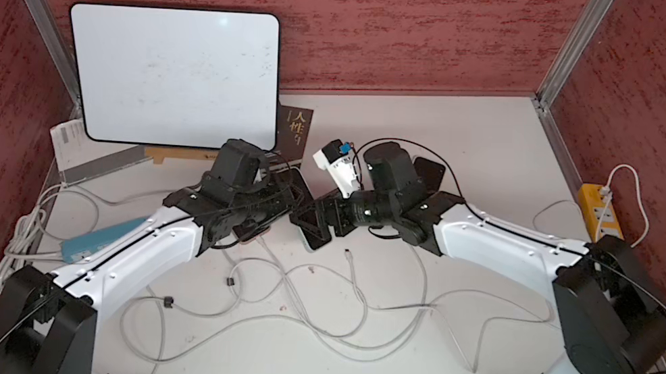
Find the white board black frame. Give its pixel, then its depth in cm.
(148, 75), 100.7 cm
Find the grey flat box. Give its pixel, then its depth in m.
(81, 161), 1.086 m
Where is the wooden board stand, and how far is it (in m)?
(159, 154), 1.088 m
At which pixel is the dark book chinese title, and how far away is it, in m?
(294, 121), 1.160 m
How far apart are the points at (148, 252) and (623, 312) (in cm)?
49.2
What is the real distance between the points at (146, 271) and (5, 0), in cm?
73.1
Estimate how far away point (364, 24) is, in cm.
111.2
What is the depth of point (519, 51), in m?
1.179
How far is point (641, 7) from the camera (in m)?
0.951
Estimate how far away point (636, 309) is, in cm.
48.6
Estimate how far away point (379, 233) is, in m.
0.795
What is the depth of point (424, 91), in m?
1.270
